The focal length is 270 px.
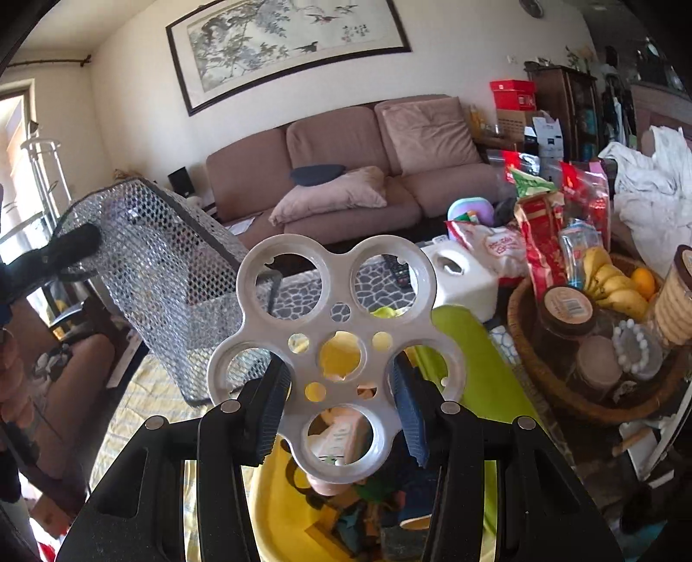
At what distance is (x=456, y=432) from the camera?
6.3 centimetres

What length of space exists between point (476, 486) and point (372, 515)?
0.735ft

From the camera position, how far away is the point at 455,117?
1341 millimetres

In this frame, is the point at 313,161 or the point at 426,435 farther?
the point at 313,161

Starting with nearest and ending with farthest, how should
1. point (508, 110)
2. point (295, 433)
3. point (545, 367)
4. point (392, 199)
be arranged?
point (295, 433), point (545, 367), point (392, 199), point (508, 110)

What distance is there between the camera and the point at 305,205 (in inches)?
44.26

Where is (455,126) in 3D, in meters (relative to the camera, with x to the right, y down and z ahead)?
(0.731, -1.010, 1.343)

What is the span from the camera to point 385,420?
10.6 centimetres

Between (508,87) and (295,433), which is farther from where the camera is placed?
(508,87)

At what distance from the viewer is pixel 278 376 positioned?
0.095m

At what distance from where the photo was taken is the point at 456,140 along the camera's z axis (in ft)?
4.396

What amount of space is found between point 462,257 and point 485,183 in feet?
3.100

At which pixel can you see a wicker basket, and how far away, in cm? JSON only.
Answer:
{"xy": [549, 384], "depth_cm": 22.8}

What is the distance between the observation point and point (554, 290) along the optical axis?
298mm

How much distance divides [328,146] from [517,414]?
1.707 metres

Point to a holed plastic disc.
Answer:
(337, 346)

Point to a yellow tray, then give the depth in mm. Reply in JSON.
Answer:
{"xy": [277, 497], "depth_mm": 167}

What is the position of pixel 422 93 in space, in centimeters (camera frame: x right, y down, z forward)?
(59.7, -139.6, 148.4)

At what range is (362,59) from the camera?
135.3 centimetres

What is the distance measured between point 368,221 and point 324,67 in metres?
1.291
